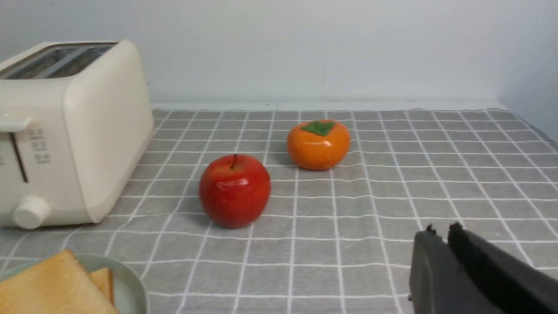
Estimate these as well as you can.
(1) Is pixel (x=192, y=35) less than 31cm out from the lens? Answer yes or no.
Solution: no
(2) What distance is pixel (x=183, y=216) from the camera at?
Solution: 46.0cm
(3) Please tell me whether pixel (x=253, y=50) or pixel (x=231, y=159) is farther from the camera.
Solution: pixel (x=253, y=50)
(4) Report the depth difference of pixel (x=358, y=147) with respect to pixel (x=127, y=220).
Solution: 14.6cm
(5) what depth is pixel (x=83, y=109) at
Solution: 38.3cm
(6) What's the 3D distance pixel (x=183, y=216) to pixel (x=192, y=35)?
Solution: 38.5cm
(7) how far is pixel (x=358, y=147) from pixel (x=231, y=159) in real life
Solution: 24.2cm
